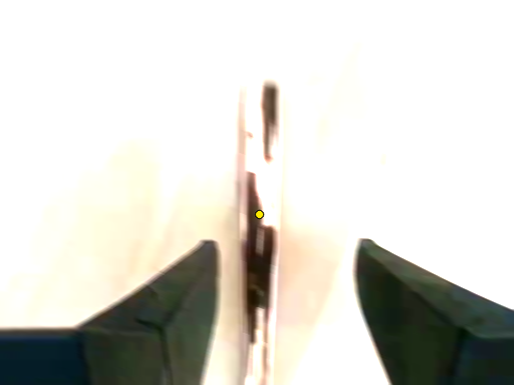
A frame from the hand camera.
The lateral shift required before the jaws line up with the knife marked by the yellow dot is 0.007 m left.
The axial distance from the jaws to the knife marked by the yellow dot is 0.021 m.
